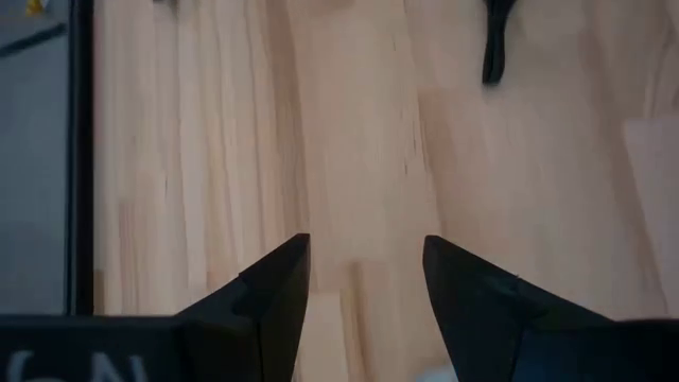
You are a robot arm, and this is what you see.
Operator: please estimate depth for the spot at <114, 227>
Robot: The spot at <114, 227> is at a depth of 0.38 m.
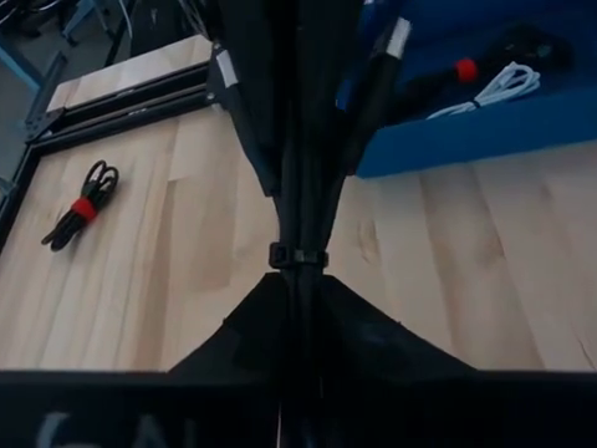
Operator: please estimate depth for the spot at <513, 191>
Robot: The spot at <513, 191> is at a depth of 0.35 m.
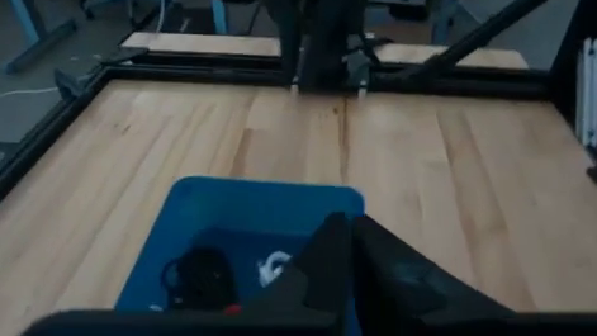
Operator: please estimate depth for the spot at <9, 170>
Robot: The spot at <9, 170> is at a depth of 0.49 m.
